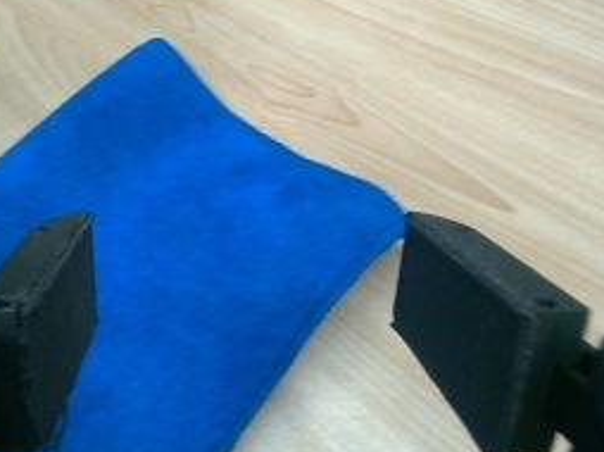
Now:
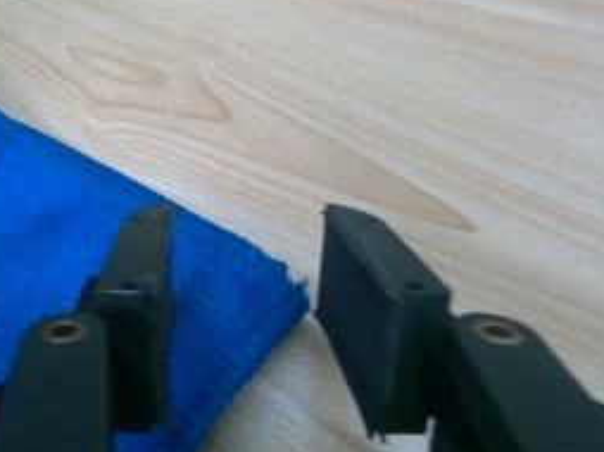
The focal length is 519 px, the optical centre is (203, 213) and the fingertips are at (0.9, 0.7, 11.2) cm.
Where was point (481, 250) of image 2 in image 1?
[516, 224]
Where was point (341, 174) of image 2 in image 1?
[430, 168]
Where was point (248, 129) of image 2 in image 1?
[370, 133]
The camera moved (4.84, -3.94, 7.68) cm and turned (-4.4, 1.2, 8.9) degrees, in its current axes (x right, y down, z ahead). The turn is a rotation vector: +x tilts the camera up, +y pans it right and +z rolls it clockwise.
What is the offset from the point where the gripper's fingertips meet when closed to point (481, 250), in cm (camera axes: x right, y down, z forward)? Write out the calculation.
Same point in image 1: (516, 224)
Lens distortion: small
Without the rotation = (516, 224) rotated by (4.4, -1.2, -8.9) degrees = (498, 137)
Parallax in y = 137 - 250 = -113 px
Pixels from centre = 137 - 213 = -76 px
Depth = (focal length × move down - pixels from centre × move ahead) / parallax = (519 × (-3.94) - (-76) × 7.68) / (-113) = (-2044.86 - (-583.68)) / (-113) = -1461.18 / (-113) = 12.9 cm
Right of the camera = (x - centre x) × depth / focal length = (481 - 203) × 12.9 / 519 = 6.9 cm
Down from the camera = (y - centre y) × depth / focal length = (250 - 213) × 12.9 / 519 = 0.9 cm
From the fingertips = (right, down, depth) - fingertips = (6.9, 0.9, 12.9) - (0.9, 0.7, 11.2) = (6.0, 0.2, 1.7) cm
Between the fingers? no
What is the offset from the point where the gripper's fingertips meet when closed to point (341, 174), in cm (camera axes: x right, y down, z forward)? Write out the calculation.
Same point in image 1: (430, 168)
Lens distortion: small
Without the rotation = (430, 168) rotated by (4.4, -1.2, -8.9) degrees = (407, 94)
Parallax in y = 94 - 174 = -80 px
Pixels from centre = 94 - 213 = -119 px
Depth = (focal length × move down - pixels from centre × move ahead) / parallax = (519 × (-3.94) - (-119) × 7.68) / (-80) = (-2044.86 - (-913.92)) / (-80) = -1130.94 / (-80) = 14.1 cm
Right of the camera = (x - centre x) × depth / focal length = (341 - 203) × 14.1 / 519 = 3.7 cm
Down from the camera = (y - centre y) × depth / focal length = (174 - 213) × 14.1 / 519 = -1.1 cm
From the fingertips = (right, down, depth) - fingertips = (3.7, -1.1, 14.1) - (0.9, 0.7, 11.2) = (2.8, -1.8, 2.9) cm
Between the fingers? no
